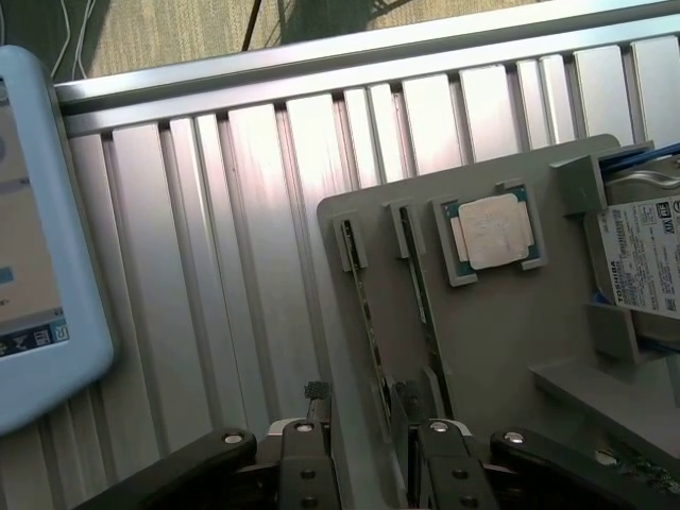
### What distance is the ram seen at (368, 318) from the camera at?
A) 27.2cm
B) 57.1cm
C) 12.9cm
A) 27.2cm

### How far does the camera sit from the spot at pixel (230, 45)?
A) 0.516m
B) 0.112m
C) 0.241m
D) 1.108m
D) 1.108m

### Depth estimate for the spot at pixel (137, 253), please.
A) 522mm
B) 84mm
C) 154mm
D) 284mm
D) 284mm

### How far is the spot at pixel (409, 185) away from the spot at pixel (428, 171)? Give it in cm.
1.9cm

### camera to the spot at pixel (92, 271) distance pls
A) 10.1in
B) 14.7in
A) 10.1in

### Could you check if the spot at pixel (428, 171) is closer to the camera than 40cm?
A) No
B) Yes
B) Yes

